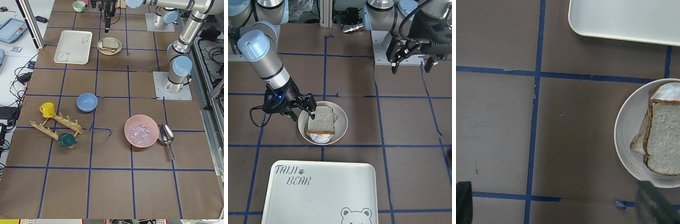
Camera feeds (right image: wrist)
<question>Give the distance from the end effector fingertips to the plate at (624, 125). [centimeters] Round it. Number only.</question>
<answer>38</answer>
